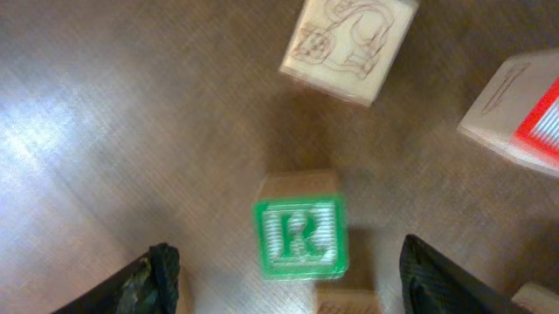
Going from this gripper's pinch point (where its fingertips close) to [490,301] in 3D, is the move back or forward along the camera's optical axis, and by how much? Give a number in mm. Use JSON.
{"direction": "back", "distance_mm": 40}

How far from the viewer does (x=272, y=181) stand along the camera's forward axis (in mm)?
123

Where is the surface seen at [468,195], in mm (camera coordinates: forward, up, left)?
(120, -16, -81)

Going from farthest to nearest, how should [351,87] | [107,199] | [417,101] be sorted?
[107,199]
[417,101]
[351,87]

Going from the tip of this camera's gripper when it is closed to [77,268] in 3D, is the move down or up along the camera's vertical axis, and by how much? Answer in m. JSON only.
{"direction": "down", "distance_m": 0.024}

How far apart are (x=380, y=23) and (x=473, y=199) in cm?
8.8

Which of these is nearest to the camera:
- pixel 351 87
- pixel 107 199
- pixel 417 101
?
pixel 351 87

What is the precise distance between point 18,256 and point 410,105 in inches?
8.21

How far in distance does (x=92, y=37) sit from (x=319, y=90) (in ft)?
0.334

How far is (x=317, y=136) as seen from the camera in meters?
0.122

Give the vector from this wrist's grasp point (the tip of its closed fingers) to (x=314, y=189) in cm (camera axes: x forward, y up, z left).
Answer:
(0.7, 2.2, -1.4)

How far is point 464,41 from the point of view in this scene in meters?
0.109

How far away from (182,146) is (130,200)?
0.039 m

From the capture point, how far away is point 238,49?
0.389 feet

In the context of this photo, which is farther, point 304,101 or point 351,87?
point 304,101

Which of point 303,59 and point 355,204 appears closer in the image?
point 303,59

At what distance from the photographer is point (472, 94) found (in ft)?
0.369

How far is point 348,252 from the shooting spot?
0.130 m

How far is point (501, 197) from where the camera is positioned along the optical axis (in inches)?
4.69

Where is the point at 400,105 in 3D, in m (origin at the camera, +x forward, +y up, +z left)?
(0.116, 0.022, -0.050)

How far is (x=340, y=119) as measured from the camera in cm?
12.0

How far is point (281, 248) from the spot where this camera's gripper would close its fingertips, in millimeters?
4

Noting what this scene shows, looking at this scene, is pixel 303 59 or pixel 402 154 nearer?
pixel 303 59

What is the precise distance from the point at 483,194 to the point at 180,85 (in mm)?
139

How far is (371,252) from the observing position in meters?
0.129

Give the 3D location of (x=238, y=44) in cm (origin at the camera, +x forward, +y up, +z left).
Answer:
(11.8, 4.7, 1.7)
